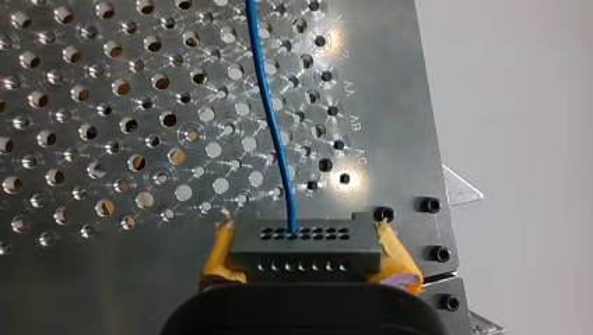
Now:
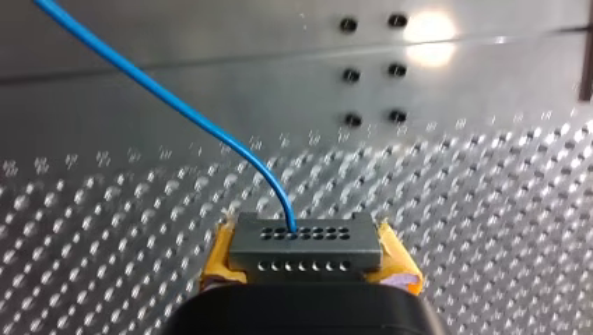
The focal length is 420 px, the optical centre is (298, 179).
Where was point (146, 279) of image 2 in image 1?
out of view
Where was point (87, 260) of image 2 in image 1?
out of view
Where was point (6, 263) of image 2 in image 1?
out of view
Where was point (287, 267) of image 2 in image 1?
moved
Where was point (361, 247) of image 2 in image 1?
moved
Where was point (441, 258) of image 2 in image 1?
out of view
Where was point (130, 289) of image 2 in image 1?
out of view
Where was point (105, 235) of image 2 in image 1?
out of view
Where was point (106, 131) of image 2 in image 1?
out of view
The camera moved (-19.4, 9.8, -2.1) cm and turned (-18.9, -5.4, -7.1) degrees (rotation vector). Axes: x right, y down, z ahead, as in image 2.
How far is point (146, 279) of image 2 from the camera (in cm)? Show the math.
In image 1: out of view, so can't triangulate
Depth by eye ≈ 31.1 cm
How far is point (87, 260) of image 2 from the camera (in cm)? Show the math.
In image 1: out of view, so can't triangulate
Depth by eye ≈ 30.2 cm
